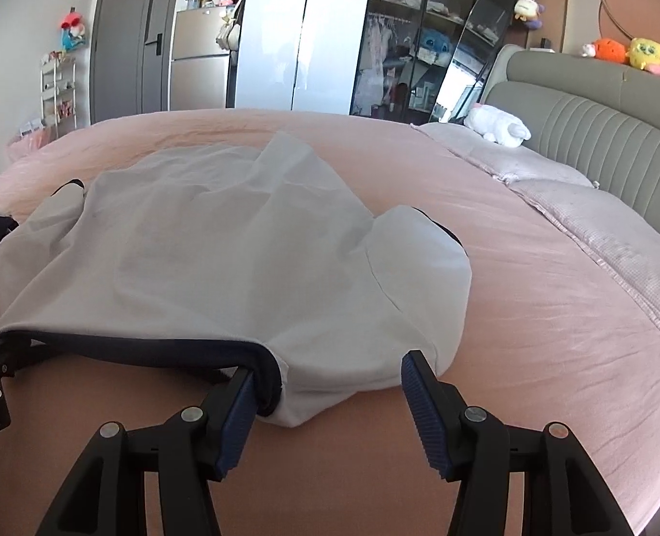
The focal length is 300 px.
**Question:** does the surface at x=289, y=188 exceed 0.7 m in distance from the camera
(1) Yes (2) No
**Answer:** 2

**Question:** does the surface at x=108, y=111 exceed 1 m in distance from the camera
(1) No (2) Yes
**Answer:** 2

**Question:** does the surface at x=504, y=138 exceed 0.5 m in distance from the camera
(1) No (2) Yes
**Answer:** 2

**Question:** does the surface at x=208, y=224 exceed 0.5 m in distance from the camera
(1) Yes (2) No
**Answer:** 2

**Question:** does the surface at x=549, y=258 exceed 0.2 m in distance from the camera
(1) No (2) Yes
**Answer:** 2

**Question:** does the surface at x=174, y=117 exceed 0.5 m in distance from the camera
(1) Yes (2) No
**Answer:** 1

